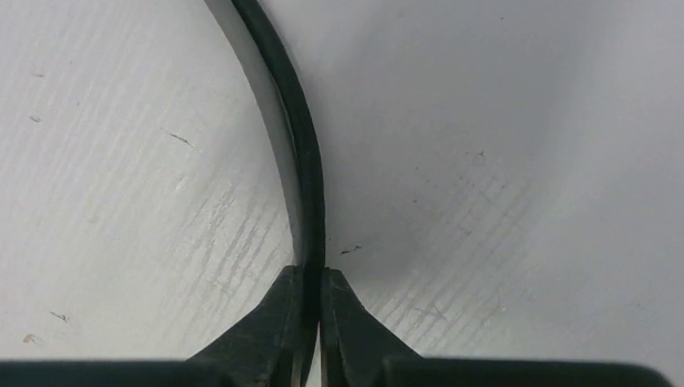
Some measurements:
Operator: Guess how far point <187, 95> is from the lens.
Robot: Close to 13.8 centimeters.
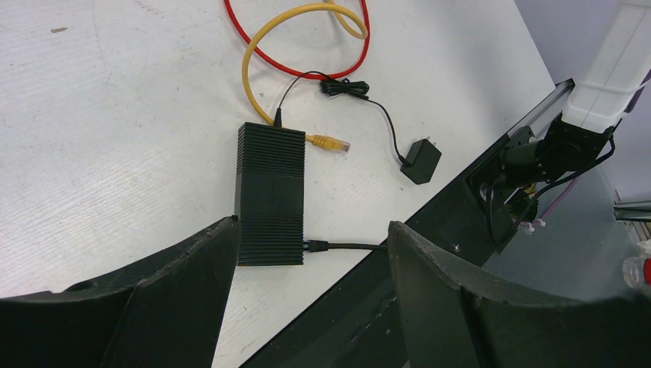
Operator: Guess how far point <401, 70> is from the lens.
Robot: Close to 46.7 centimeters.
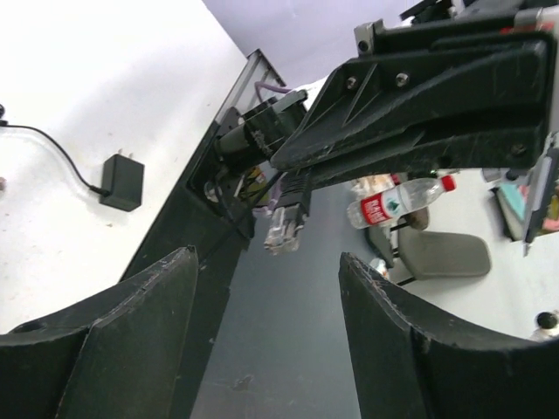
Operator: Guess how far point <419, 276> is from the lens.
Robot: Close to 243.2 centimeters.
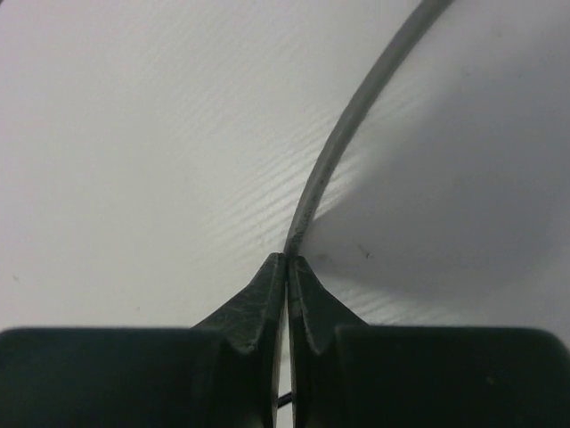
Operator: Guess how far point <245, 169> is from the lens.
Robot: Close to 14.8 centimeters.
